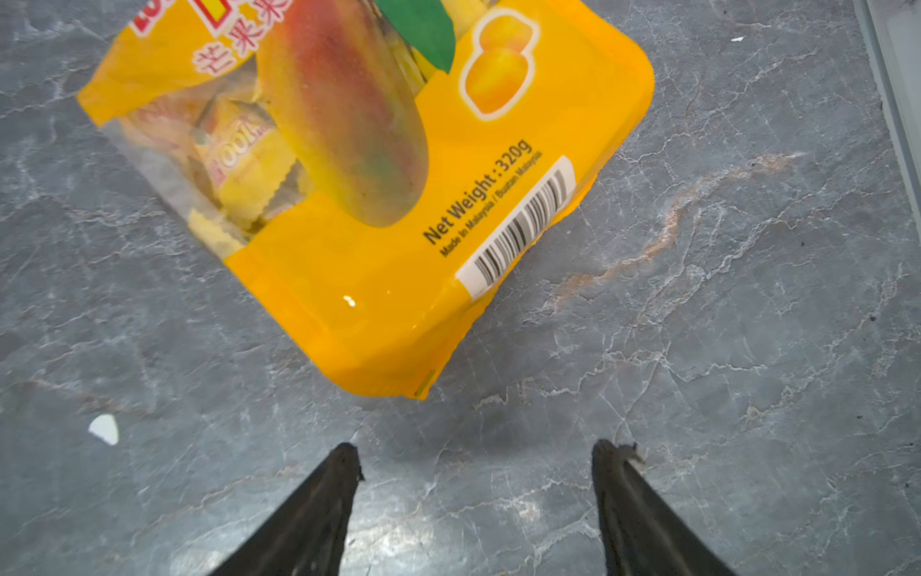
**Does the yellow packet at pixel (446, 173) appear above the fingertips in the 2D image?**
Yes.

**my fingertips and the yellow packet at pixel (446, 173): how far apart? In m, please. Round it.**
0.08 m.

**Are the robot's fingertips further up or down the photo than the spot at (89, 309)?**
Down.

